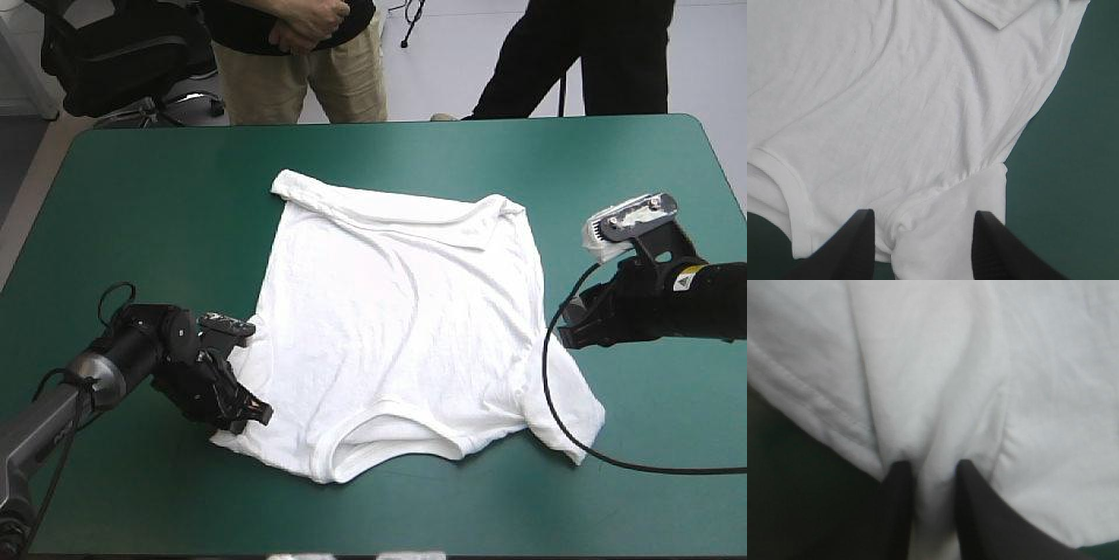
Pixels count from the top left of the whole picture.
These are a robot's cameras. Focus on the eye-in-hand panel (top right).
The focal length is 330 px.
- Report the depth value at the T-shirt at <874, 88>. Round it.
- 39 cm.
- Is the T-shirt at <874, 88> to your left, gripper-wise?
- Yes.
